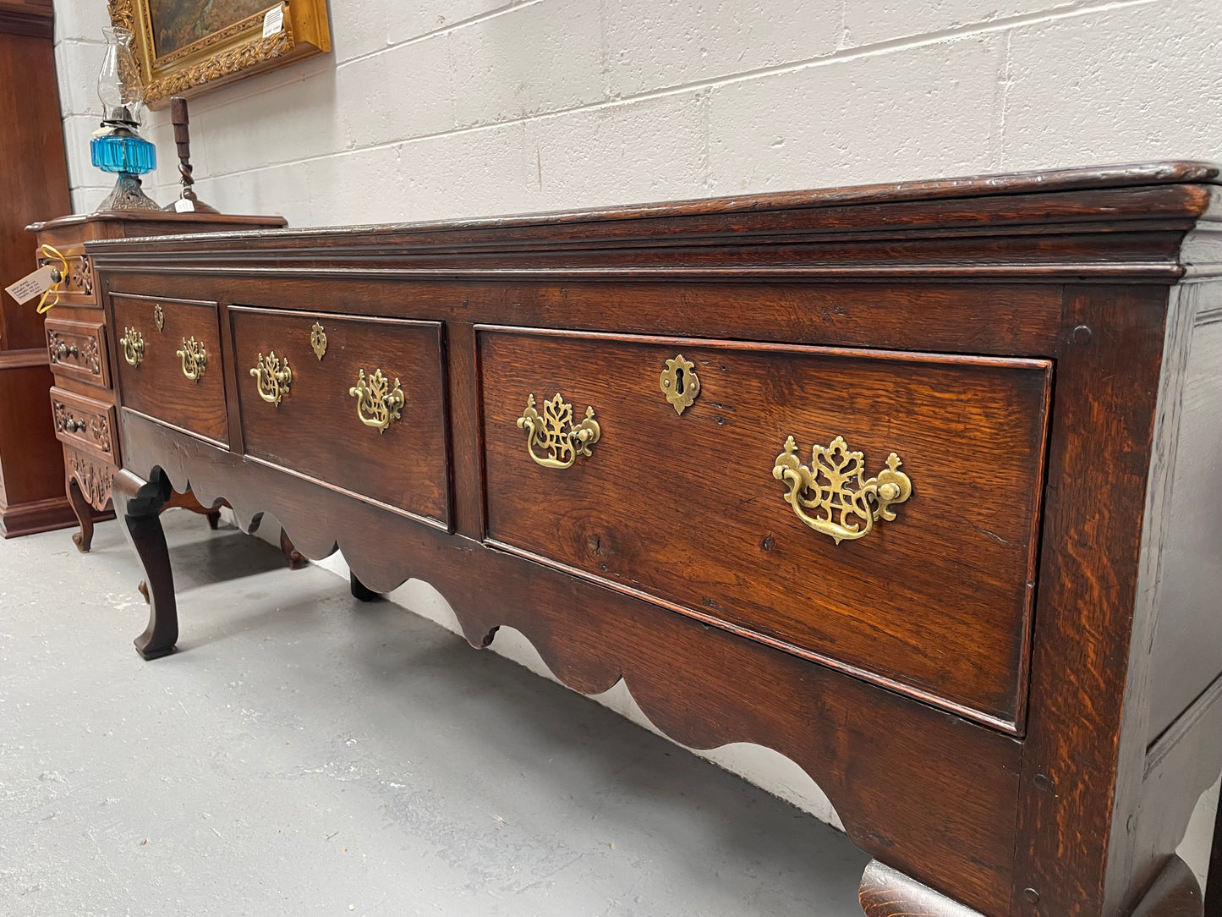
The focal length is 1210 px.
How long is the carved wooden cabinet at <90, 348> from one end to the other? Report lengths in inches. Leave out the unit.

28.5

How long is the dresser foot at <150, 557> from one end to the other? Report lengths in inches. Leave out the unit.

14.8

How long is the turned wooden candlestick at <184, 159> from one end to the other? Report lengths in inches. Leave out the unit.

10.9

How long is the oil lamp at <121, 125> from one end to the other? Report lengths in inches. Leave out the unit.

17.2

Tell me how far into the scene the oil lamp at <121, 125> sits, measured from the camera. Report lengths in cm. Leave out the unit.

291.0

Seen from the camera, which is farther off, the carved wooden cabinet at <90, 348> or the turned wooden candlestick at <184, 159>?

turned wooden candlestick

